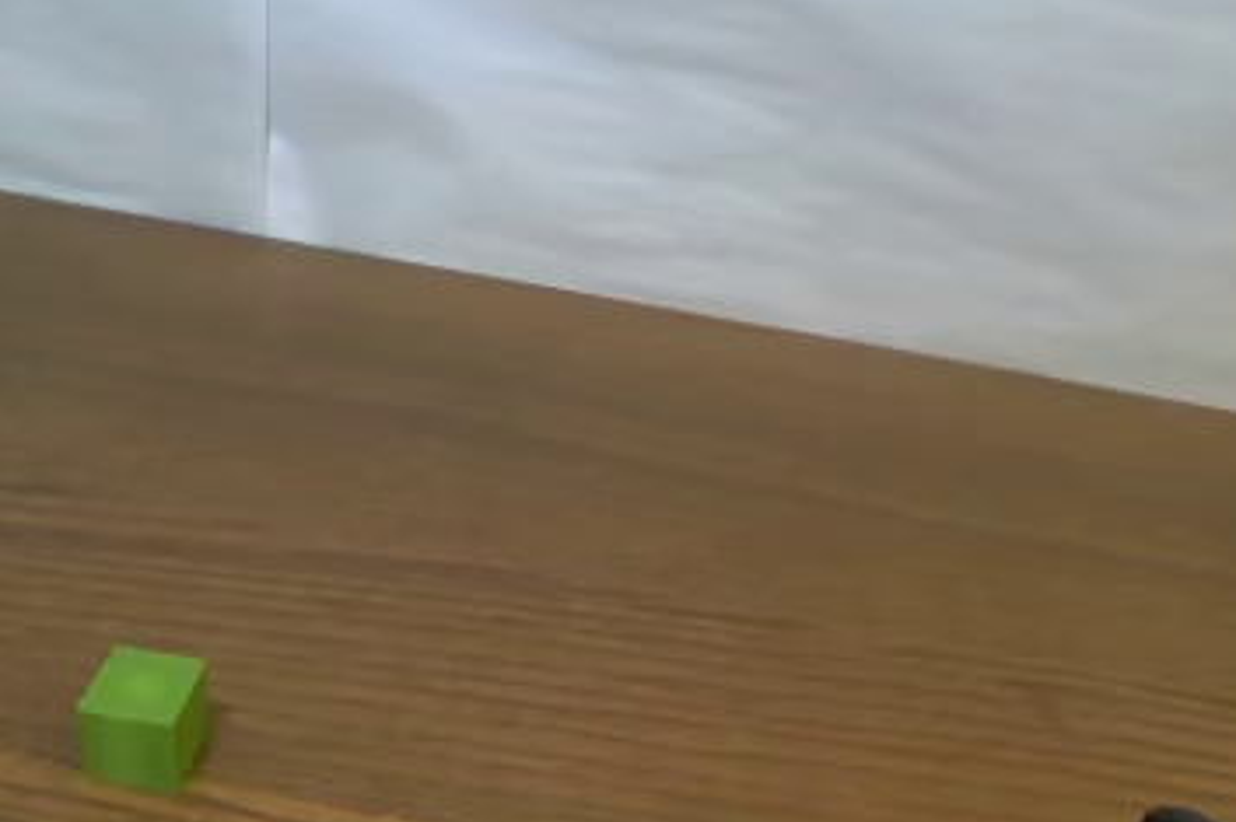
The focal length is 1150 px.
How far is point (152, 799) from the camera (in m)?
0.307
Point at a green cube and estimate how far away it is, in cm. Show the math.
Pixel: (141, 708)
Opposite edges: (78, 708), (209, 730)
Span in the image = √((209 - 78)² + (730 - 708)²) = 133 px
Physical span ≈ 3.5 cm
Distance = focal length · physical span / span in the image = 1150 · 3.5 / 133 = 30.3 cm
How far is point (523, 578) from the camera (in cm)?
41.6
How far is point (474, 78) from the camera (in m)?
0.586
